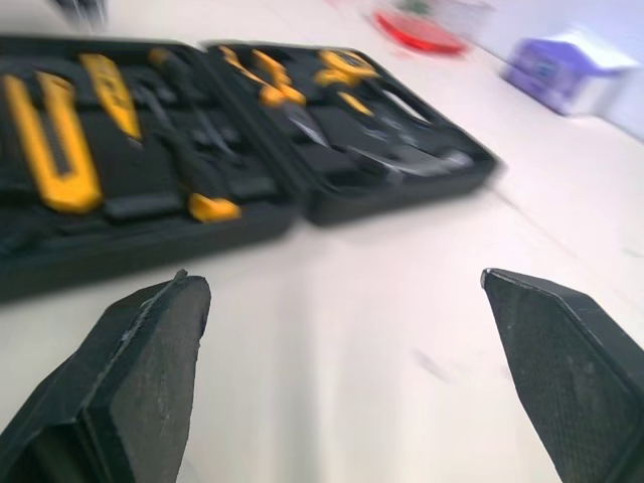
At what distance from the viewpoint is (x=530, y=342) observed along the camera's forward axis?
0.079 meters

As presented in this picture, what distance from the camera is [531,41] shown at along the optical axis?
0.584 meters

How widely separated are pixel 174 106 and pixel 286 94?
0.090 m

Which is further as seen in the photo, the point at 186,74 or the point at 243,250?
the point at 186,74

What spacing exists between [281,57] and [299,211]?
24.1 centimetres

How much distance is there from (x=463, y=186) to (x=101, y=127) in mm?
263

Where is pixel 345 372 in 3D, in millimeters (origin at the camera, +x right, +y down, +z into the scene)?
(12, 63, 188)

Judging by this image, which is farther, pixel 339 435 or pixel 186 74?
pixel 186 74

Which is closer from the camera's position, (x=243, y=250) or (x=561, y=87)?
(x=243, y=250)

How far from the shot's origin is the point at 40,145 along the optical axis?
0.220 meters

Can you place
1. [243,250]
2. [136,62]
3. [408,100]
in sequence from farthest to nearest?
[408,100]
[136,62]
[243,250]

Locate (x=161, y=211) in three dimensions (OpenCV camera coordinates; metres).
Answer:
(-0.087, -0.015, 0.218)

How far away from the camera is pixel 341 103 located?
34.3 centimetres

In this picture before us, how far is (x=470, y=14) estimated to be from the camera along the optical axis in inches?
23.62

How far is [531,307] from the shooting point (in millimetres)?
78

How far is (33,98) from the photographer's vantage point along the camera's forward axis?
0.247 m

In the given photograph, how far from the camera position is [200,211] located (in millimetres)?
217

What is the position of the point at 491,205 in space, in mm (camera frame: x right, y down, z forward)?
(147, -29, 338)

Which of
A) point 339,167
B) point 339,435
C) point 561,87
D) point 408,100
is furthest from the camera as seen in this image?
point 561,87

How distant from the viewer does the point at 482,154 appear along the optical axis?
1.122ft

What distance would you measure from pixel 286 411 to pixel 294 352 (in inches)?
1.14

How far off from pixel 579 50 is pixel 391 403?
0.606 meters

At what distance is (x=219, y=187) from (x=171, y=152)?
0.047 metres
